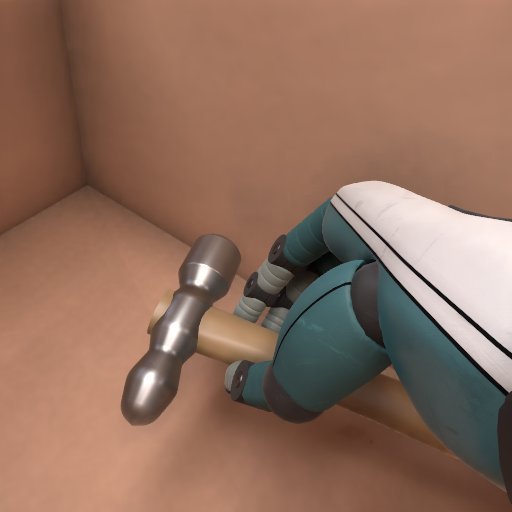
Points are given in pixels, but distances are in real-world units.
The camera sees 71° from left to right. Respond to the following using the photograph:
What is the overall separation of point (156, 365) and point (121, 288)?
125mm

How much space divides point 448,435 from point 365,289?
3.4 cm

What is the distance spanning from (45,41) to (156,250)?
0.15m

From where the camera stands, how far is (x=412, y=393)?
7.1cm

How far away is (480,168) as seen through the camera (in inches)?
6.38

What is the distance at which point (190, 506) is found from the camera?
189 millimetres

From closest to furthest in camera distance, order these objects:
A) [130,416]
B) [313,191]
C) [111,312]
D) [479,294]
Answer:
1. [479,294]
2. [130,416]
3. [313,191]
4. [111,312]

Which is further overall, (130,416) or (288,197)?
(288,197)

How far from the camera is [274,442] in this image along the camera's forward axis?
0.22 metres

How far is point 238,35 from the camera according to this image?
17.9cm

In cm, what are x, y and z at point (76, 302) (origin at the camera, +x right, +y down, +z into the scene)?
(-12.4, 3.2, 24.8)

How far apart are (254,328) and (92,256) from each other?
16.1 cm

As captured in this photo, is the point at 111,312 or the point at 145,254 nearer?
the point at 111,312

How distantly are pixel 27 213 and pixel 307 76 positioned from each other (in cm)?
23.6

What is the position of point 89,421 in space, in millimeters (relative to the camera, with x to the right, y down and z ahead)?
(-95, 94, 203)

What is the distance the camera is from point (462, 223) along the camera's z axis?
75 millimetres

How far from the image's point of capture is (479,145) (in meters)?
0.16

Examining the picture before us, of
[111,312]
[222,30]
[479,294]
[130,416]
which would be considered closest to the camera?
[479,294]

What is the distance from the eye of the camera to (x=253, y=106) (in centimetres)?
19.8

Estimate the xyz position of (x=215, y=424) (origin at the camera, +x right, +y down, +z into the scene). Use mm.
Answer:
(-25, 102, 218)

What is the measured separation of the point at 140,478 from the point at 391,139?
0.22 m

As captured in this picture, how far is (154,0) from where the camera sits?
189mm

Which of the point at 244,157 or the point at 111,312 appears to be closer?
the point at 244,157
